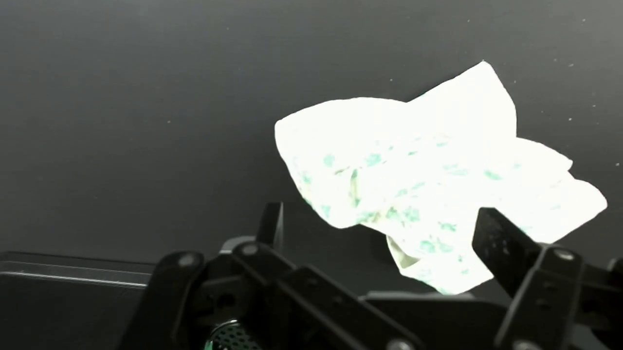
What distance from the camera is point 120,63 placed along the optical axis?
0.280 meters

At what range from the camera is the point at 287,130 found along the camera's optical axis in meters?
0.277

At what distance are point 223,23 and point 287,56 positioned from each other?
0.171 ft

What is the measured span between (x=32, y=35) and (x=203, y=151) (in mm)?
155

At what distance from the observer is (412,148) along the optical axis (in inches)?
10.82

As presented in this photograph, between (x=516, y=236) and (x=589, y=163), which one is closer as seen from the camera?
(x=516, y=236)

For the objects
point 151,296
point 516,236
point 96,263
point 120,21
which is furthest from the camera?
point 96,263

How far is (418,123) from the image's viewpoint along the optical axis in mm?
270

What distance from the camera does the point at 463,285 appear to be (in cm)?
30.1

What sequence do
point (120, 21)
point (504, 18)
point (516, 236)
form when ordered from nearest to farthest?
point (516, 236) → point (504, 18) → point (120, 21)

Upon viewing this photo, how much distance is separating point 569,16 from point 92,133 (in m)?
0.376

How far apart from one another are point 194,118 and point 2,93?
0.164m

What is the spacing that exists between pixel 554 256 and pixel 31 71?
0.368m

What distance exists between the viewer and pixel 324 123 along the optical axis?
27.3 centimetres

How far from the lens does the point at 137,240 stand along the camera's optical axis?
34.7 cm

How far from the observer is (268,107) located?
284mm

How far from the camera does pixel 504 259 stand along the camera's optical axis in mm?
135

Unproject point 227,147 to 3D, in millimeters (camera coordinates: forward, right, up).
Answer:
(301, -72, 25)

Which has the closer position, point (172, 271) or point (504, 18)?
point (172, 271)

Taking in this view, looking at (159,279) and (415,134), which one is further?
(415,134)

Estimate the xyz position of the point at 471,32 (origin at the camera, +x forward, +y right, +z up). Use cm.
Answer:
(25.1, 11.1, 10.1)

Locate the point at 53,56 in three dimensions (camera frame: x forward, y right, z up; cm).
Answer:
(28.3, -20.5, 9.5)

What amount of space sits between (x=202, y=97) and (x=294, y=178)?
0.099m
